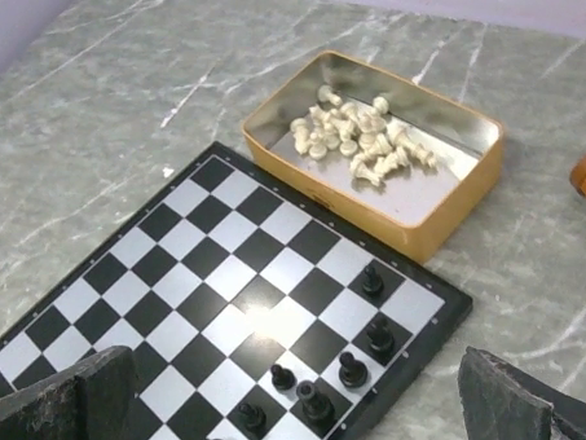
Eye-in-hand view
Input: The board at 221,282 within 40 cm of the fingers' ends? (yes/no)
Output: Yes
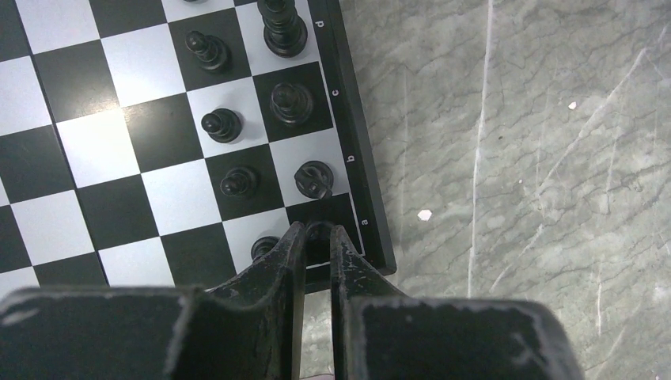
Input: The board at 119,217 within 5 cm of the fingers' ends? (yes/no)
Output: No
